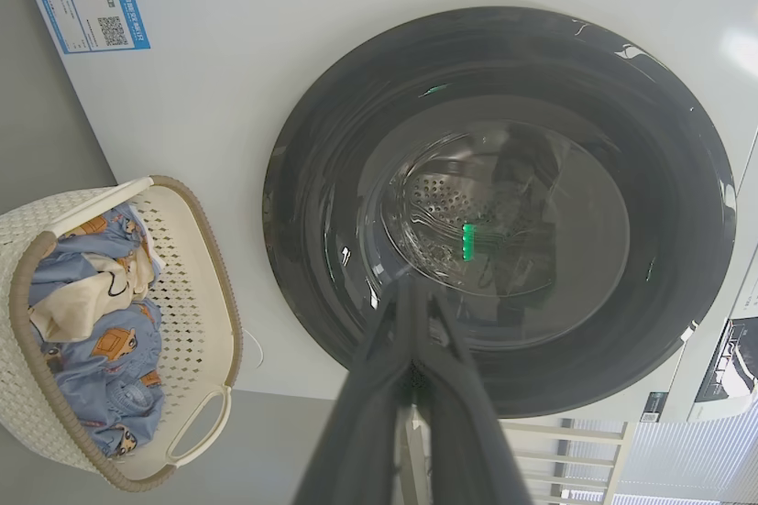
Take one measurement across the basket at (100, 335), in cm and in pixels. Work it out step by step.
Physical span ≈ 29.7 cm
Endpoints: (36, 202), (168, 477)
Span in the image = √((168 - 36)² + (477 - 202)²) = 305 px
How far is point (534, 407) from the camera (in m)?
0.545
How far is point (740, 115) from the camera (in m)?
0.393
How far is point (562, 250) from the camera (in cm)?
52.2
